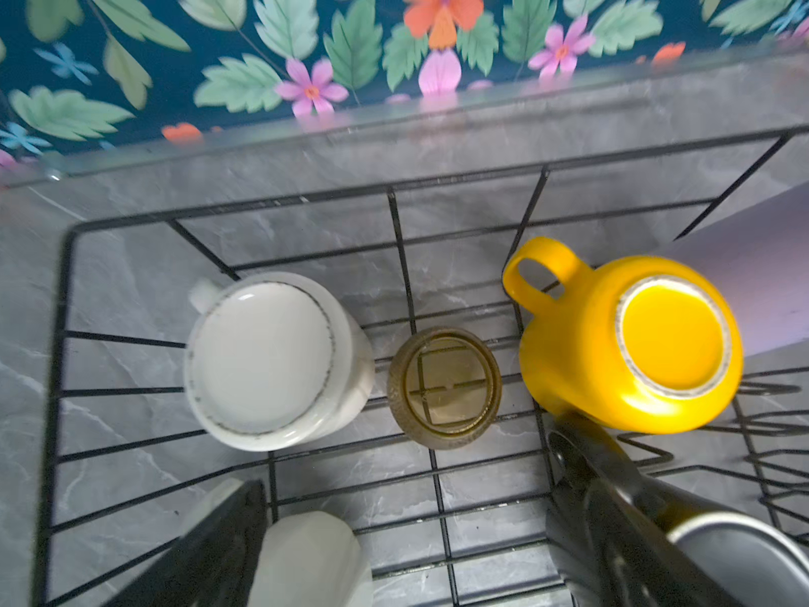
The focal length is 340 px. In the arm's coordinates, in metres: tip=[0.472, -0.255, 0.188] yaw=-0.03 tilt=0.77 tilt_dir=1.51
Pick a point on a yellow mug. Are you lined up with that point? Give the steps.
Yellow mug: pixel (629, 342)
Where the gripper would land if lowered vertically: (417, 451)
Gap right in the picture ≈ 0.092 m
Gap up in the picture ≈ 0.051 m
Picture right, in the arm's axes = (cos(yaw), sin(yaw)) = (cos(-0.03), sin(-0.03)) = (1.000, -0.030)
Picture up, in the arm's axes = (-sin(yaw), cos(yaw)) = (0.030, 1.000)
Move = gap right × picture right + gap up × picture up = 0.092 × (1.000, -0.030) + 0.051 × (0.030, 1.000) = (0.094, 0.048) m
New position = tip + move = (0.472, -0.255) + (0.094, 0.048) = (0.566, -0.207) m
Distance to move = √(0.094² + 0.048²) = 0.106 m
Lined up (within 0.02 m)? 0.106 ≥ 0.02, so no
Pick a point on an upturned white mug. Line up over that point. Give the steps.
Upturned white mug: pixel (271, 362)
Where the gripper would land if lowered vertically: (417, 451)
Gap right in the picture ≈ -0.071 m
Gap up in the picture ≈ 0.046 m
Picture right, in the arm's axes = (cos(yaw), sin(yaw)) = (cos(-0.03), sin(-0.03)) = (1.000, -0.030)
Picture up, in the arm's axes = (-sin(yaw), cos(yaw)) = (0.030, 1.000)
Move = gap right × picture right + gap up × picture up = -0.071 × (1.000, -0.030) + 0.046 × (0.030, 1.000) = (-0.070, 0.048) m
New position = tip + move = (0.472, -0.255) + (-0.070, 0.048) = (0.402, -0.207) m
Distance to move = √((-0.070)² + 0.048²) = 0.085 m
Lined up before moving (within 0.02 m)? 0.085 ≥ 0.02, so no
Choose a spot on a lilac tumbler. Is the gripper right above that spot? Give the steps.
Lilac tumbler: pixel (802, 263)
Where the gripper would land if lowered vertically: (417, 451)
Gap right in the picture ≈ 0.166 m
Gap up in the picture ≈ 0.080 m
Picture right, in the arm's axes = (cos(yaw), sin(yaw)) = (cos(-0.03), sin(-0.03)) = (1.000, -0.030)
Picture up, in the arm's axes = (-sin(yaw), cos(yaw)) = (0.030, 1.000)
Move = gap right × picture right + gap up × picture up = 0.166 × (1.000, -0.030) + 0.080 × (0.030, 1.000) = (0.168, 0.075) m
New position = tip + move = (0.472, -0.255) + (0.168, 0.075) = (0.640, -0.180) m
Distance to move = √(0.168² + 0.075²) = 0.184 m
Lined up (within 0.02 m)? 0.184 ≥ 0.02, so no
